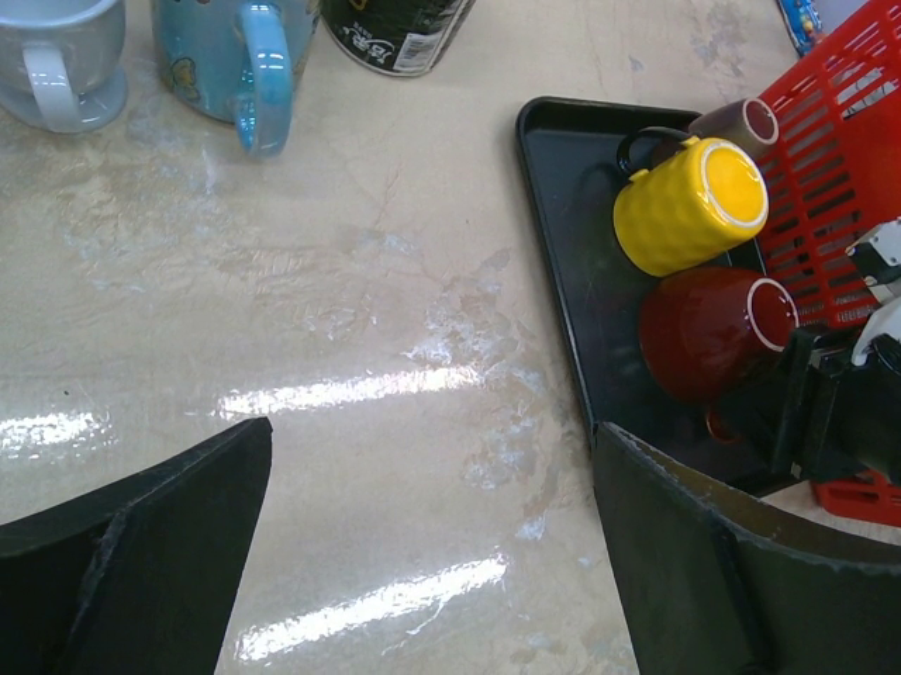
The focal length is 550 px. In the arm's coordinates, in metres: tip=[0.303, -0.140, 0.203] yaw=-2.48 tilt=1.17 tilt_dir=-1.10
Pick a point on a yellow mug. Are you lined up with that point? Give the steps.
Yellow mug: at (683, 211)
Going straight down, the gripper lands at: (309, 470)
Error right in the picture ≈ 0.243 m
Error up in the picture ≈ 0.186 m
Picture right, in the arm's axes = (cos(yaw), sin(yaw)) = (cos(-2.48), sin(-2.48)) = (-0.789, -0.614)
Picture up, in the arm's axes = (-sin(yaw), cos(yaw)) = (0.614, -0.789)
Move = error right · picture right + error up · picture up = 0.243 · (-0.789, -0.614) + 0.186 · (0.614, -0.789) = (-0.078, -0.296) m
Target = tip + move = (0.303, -0.140) + (-0.078, -0.296) = (0.225, -0.436) m
Distance to move = √((-0.078)² + (-0.296)²) = 0.306 m
Lined up (within 0.02 m)? 0.306 ≥ 0.02, so no
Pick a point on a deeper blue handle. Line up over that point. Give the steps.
Deeper blue handle: at (268, 87)
Going straight down, the gripper lands at: (309, 470)
Error right in the picture ≈ -0.048 m
Error up in the picture ≈ 0.171 m
Picture right, in the arm's axes = (cos(yaw), sin(yaw)) = (cos(-2.48), sin(-2.48)) = (-0.789, -0.614)
Picture up, in the arm's axes = (-sin(yaw), cos(yaw)) = (0.614, -0.789)
Move = error right · picture right + error up · picture up = -0.048 · (-0.789, -0.614) + 0.171 · (0.614, -0.789) = (0.143, -0.105) m
Target = tip + move = (0.303, -0.140) + (0.143, -0.105) = (0.446, -0.245) m
Distance to move = √(0.143² + (-0.105)²) = 0.177 m
Lined up before moving (within 0.02 m)? 0.177 ≥ 0.02, so no
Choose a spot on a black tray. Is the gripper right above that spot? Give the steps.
Black tray: at (568, 137)
Going straight down, the gripper lands at: (309, 470)
Error right in the picture ≈ 0.192 m
Error up in the picture ≈ 0.278 m
Picture right, in the arm's axes = (cos(yaw), sin(yaw)) = (cos(-2.48), sin(-2.48)) = (-0.789, -0.614)
Picture up, in the arm's axes = (-sin(yaw), cos(yaw)) = (0.614, -0.789)
Move = error right · picture right + error up · picture up = 0.192 · (-0.789, -0.614) + 0.278 · (0.614, -0.789) = (0.019, -0.337) m
Target = tip + move = (0.303, -0.140) + (0.019, -0.337) = (0.322, -0.477) m
Distance to move = √(0.019² + (-0.337)²) = 0.338 m
Lined up (within 0.02 m)? 0.338 ≥ 0.02, so no
